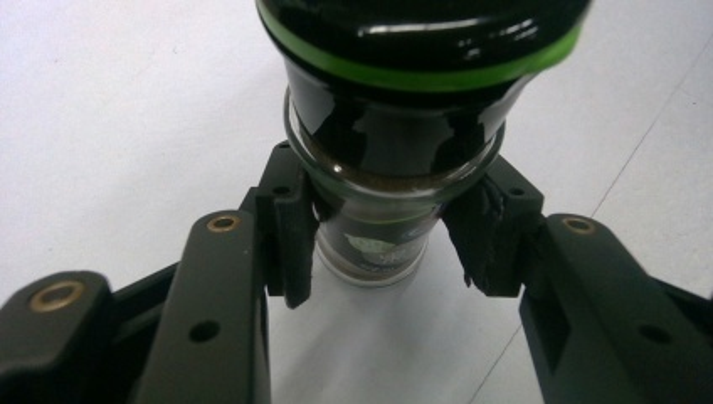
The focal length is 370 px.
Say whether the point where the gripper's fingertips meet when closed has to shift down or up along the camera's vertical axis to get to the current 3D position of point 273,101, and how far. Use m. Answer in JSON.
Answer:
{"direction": "up", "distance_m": 0.041}

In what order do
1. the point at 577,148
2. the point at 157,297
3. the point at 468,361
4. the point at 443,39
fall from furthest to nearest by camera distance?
the point at 577,148 > the point at 468,361 > the point at 157,297 > the point at 443,39

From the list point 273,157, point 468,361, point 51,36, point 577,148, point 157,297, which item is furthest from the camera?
point 51,36

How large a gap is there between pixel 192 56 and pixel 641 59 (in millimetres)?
222

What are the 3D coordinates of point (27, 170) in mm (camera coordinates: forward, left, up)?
(148, 135, 13)

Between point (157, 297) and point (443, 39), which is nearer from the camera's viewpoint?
point (443, 39)

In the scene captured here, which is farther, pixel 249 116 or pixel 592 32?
pixel 592 32

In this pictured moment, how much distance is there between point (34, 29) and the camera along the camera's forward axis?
0.590 feet

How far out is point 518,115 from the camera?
0.541ft

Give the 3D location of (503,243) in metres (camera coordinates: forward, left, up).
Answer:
(0.067, -0.027, -0.008)

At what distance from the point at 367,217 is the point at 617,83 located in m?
0.172

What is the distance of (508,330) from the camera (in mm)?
127

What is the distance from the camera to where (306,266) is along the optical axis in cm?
6.8

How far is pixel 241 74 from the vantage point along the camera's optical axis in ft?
0.564

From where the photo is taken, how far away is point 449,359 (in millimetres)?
123

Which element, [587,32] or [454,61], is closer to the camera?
[454,61]

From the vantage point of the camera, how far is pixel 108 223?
0.460ft

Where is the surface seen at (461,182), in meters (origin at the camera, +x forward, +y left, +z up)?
(0.061, -0.018, 0.003)

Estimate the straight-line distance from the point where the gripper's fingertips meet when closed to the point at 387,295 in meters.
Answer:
0.045

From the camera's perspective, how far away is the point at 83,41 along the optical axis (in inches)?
7.00

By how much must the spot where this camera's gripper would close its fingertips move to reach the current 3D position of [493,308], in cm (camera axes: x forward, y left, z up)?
(2.2, -4.4, -4.3)

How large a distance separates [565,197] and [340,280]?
3.83 inches

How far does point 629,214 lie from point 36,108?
0.257m

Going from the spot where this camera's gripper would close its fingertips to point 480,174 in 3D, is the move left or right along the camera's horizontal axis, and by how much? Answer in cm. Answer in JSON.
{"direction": "right", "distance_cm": 1.7}

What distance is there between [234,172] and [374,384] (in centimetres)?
9.7

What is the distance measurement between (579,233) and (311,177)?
0.156 feet

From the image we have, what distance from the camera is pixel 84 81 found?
168 millimetres
